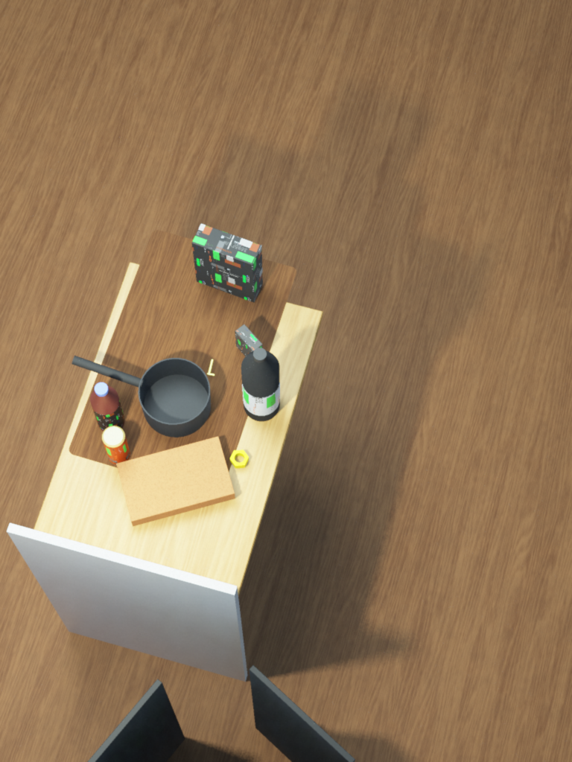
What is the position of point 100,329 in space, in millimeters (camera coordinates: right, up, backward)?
(-573, 160, -4527)

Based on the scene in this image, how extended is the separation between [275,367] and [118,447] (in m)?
0.411

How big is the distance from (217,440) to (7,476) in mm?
1119

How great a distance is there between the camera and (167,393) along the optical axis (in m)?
3.544

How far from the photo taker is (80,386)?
4454 mm

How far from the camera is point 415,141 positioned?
4784mm

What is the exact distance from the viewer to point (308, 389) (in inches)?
175.29

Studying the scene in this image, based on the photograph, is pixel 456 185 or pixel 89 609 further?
pixel 456 185

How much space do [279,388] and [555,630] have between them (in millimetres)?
1288

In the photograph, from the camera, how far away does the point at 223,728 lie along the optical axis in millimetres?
4067

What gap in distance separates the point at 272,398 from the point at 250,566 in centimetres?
97.8

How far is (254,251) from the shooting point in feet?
11.350

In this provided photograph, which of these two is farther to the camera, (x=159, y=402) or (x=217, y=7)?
(x=217, y=7)

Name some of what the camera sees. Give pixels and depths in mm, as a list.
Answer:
- box (175,481): 3420 mm
- bottle (261,385): 3305 mm

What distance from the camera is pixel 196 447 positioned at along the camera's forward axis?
3.451 m

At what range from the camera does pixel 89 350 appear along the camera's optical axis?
4.499m

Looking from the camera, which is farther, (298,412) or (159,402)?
(298,412)

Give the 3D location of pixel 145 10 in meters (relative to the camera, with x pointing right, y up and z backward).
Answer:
(-0.478, 1.265, -4.977)
